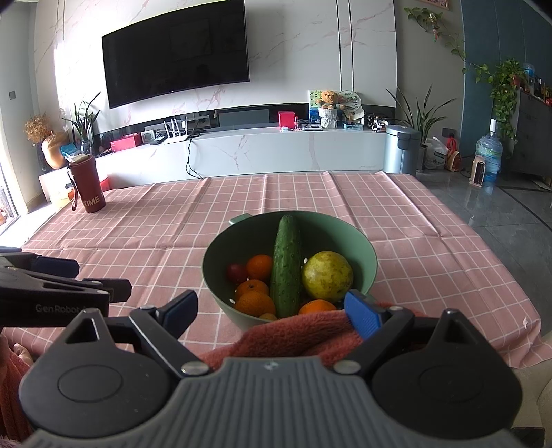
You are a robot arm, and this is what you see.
[request] does the camera sit more than 800 millimeters from the point at (141, 182)
[a] Yes [b] No
[reply] [a] Yes
[request] What depth does the camera see the point at (242, 183) at?
[a] 680 millimeters [b] 96 millimeters [c] 185 millimeters [d] 354 millimeters
[reply] [a] 680 millimeters
[request] What's the camera's distance to the bench at pixel (449, 269)?
[a] 109 millimeters [b] 61 millimeters [c] 194 millimeters [d] 346 millimeters
[reply] [d] 346 millimeters
[request] Compared with the point at (393, 154), is the point at (241, 281) closer to the camera?
[a] Yes [b] No
[reply] [a] Yes
[request] Could you estimate how far the point at (460, 287) is from the camera?
[a] 185 millimeters [b] 110 millimeters [c] 310 millimeters [d] 65 millimeters
[reply] [c] 310 millimeters
